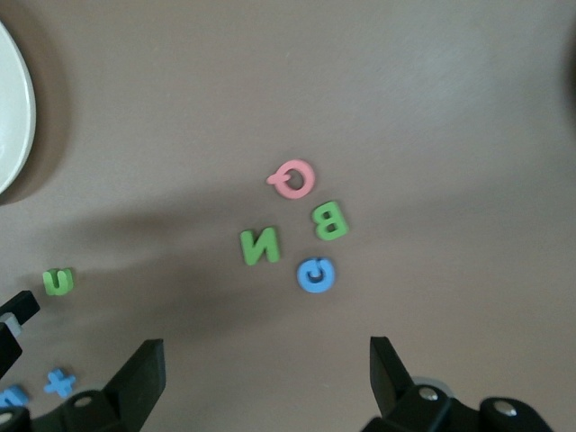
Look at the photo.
Operator: Is the blue cross located at <60, 384> right of the gripper or left of it?
(1) right
(2) left
Robot: (2) left
Operator: Does the TCP fall short of the blue cross located at <60, 384> after 40 centimetres along its heading?
(1) Yes
(2) No
Robot: (2) No
Operator: Tell me the up/down offset of the blue cross located at <60, 384> relative to the end effector's line of sight in the wrist image.
(1) up 12.9 centimetres
(2) down 12.9 centimetres
Robot: (2) down 12.9 centimetres
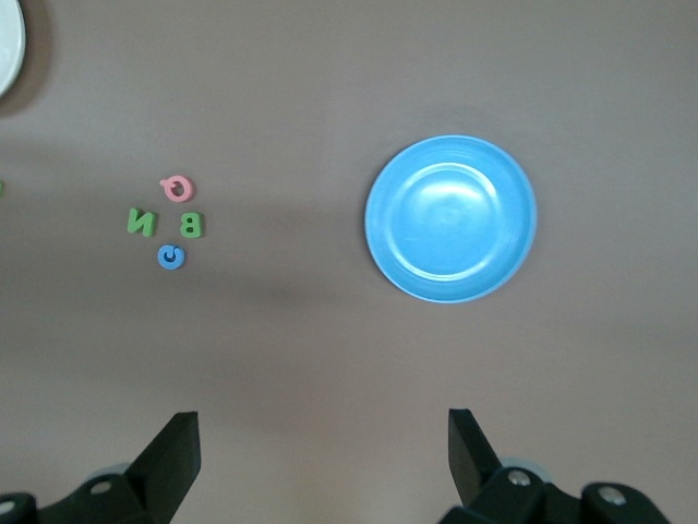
Operator: Is the round mid-blue plate located at <452, 204> right of the gripper or left of it?
(1) left
(2) right
Robot: (2) right
Operator: Does the TCP fall short of the round mid-blue plate located at <452, 204> after 70 centimetres along its heading?
(1) Yes
(2) No
Robot: (2) No
Operator: Tell me the up/down offset of the round mid-blue plate located at <452, 204> relative to the end effector's line of sight in the wrist image.
(1) up 9.0 centimetres
(2) down 9.0 centimetres
Robot: (1) up 9.0 centimetres
